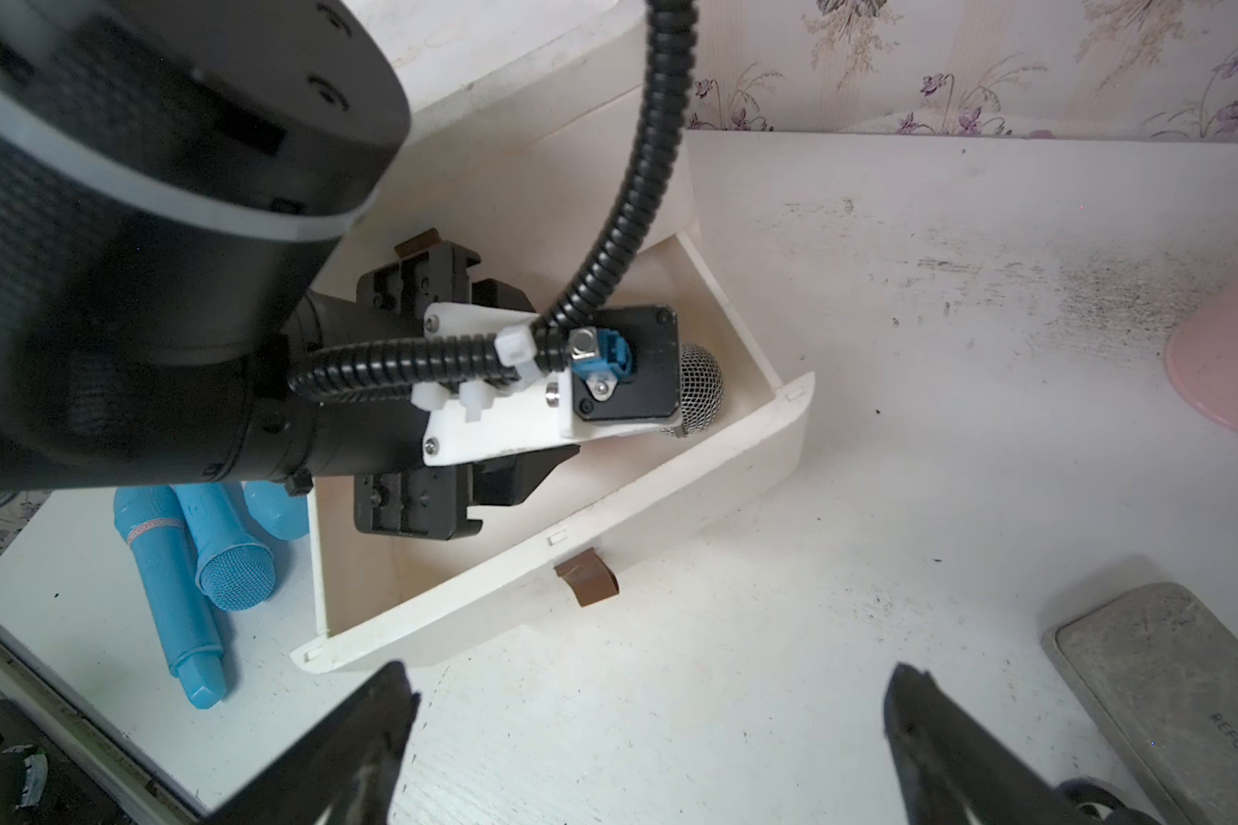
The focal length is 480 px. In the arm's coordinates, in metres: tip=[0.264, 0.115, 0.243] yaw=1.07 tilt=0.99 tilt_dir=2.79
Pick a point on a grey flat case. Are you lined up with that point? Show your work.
Grey flat case: at (1190, 713)
Where the gripper would land if lowered vertically: (726, 701)
Offset right in the picture ≈ 0.220 m
Offset up in the picture ≈ -0.004 m
Picture right, in the arm's axes = (cos(yaw), sin(yaw)) = (cos(1.07), sin(1.07)) = (0.480, 0.877)
Picture up, in the arm's axes = (-sin(yaw), cos(yaw)) = (-0.877, 0.480)
Move = offset right × picture right + offset up × picture up = 0.220 × (0.480, 0.877) + (-0.004) × (-0.877, 0.480) = (0.109, 0.191) m
Goal = tip + move = (0.264, 0.115) + (0.109, 0.191) = (0.373, 0.306) m
Distance to move = √(0.109² + 0.191²) = 0.220 m
Lined up (within 0.02 m)? 0.220 ≥ 0.02, so no
